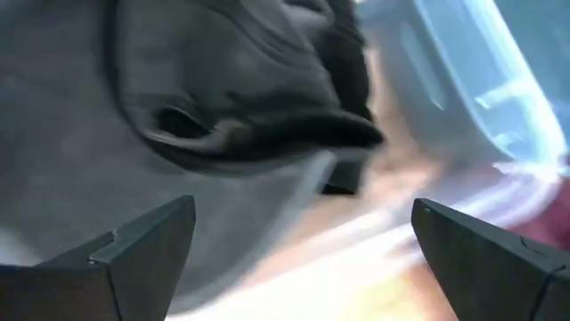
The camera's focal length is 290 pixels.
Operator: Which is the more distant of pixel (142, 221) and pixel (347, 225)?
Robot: Pixel (347, 225), I'd say.
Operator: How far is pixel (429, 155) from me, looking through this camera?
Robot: 26.7 centimeters, roughly.
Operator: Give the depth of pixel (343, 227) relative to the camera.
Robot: Maybe 26.6 centimeters.
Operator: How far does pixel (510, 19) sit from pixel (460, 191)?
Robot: Around 16.8 centimeters, point to point.
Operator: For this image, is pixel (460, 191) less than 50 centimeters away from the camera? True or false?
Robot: true
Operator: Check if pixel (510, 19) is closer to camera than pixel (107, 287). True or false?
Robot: false
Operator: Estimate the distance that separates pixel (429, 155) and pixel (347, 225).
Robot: They're about 10.0 centimeters apart.
